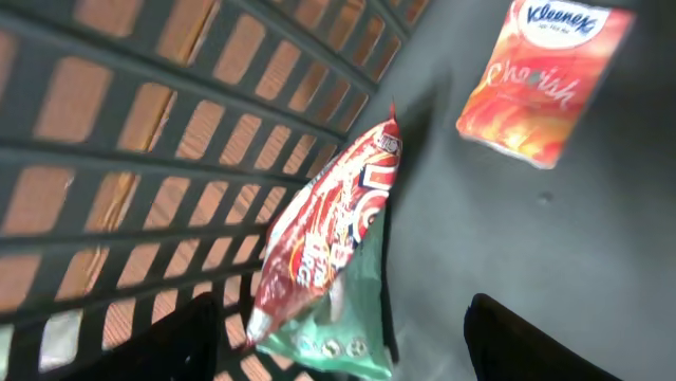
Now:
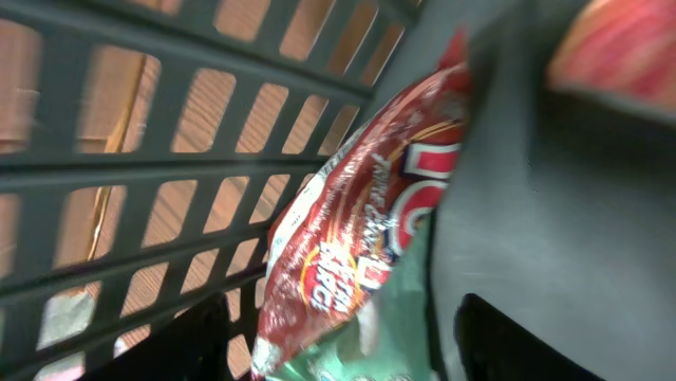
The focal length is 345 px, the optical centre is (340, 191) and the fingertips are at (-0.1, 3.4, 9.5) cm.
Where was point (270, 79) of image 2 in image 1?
[280, 123]
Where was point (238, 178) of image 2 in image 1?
[251, 185]
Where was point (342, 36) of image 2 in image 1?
[327, 98]
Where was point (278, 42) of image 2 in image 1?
[288, 101]
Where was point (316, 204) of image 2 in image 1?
[304, 205]
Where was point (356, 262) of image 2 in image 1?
[330, 248]
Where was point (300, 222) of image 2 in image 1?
[292, 219]
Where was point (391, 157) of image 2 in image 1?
[354, 173]
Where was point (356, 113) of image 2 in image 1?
[334, 149]
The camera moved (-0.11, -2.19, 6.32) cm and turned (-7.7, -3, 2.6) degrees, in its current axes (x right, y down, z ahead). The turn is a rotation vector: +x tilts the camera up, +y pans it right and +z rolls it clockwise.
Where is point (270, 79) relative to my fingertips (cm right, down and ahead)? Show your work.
Same point in image 1: (280, 123)
Lens distortion: small
Without the rotation = (280, 123) rotated by (7.7, 3, -2.6) degrees = (292, 77)
Shift in x = 292 - 270 = 22 px
Pixels from centre = 292 - 340 = -48 px
Depth = (focal length · move right - pixels from centre · move ahead) / shift = (345 · (-0.11) - (-48) · 6.32) / 22 = (-37.95 - (-303.36)) / 22 = 265.41 / 22 = 12.1 cm
Right of the camera = (x - centre x) · depth / focal length = (270 - 340) · 12.1 / 345 = -2.5 cm
Down from the camera = (y - centre y) · depth / focal length = (79 - 191) · 12.1 / 345 = -3.9 cm
From the fingertips = (right, down, depth) - fingertips = (-2.5, -3.9, 12.1) - (-0.1, 3.4, 9.5) = (-2.4, -7.3, 2.6) cm
Between the fingers? no
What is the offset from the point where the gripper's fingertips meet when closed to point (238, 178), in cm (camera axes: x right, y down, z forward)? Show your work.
Same point in image 1: (251, 185)
Lens distortion: small
Without the rotation = (251, 185) rotated by (7.7, 3, -2.6) degrees = (268, 142)
Shift in y = 142 - 178 = -36 px
Pixels from centre = 142 - 191 = -49 px
Depth = (focal length · move down - pixels from centre · move ahead) / shift = (345 · (-2.19) - (-49) · 6.32) / (-36) = (-755.55 - (-309.68)) / (-36) = -445.87 / (-36) = 12.4 cm
Right of the camera = (x - centre x) · depth / focal length = (238 - 340) · 12.4 / 345 = -3.7 cm
Down from the camera = (y - centre y) · depth / focal length = (178 - 191) · 12.4 / 345 = -0.5 cm
From the fingertips = (right, down, depth) - fingertips = (-3.7, -0.5, 12.4) - (-0.1, 3.4, 9.5) = (-3.6, -3.9, 2.9) cm
Between the fingers? no
